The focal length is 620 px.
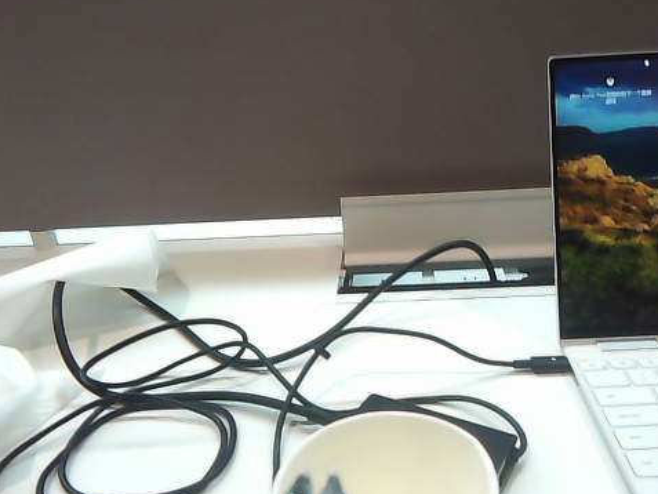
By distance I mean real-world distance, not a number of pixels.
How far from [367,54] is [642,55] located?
0.244 metres

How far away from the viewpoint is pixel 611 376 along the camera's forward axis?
384 millimetres

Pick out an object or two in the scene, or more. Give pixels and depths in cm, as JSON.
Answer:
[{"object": "paper cup", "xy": [389, 487], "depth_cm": 23.2}]

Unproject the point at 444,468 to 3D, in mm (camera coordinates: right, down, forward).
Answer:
(42, 80, 224)

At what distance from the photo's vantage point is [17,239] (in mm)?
713

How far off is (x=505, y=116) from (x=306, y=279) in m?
0.242

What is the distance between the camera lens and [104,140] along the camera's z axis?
24.80 inches

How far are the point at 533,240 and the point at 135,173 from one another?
396 millimetres

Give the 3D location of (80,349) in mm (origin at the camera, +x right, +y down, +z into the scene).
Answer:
(-186, 77, 490)

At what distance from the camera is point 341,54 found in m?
0.575

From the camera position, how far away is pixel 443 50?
564 millimetres

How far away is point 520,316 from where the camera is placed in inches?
18.60

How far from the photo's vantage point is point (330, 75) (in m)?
0.584

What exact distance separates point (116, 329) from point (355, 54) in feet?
1.031

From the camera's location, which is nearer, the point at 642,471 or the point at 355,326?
the point at 642,471

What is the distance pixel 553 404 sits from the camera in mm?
375

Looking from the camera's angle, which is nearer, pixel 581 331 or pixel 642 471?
pixel 642 471
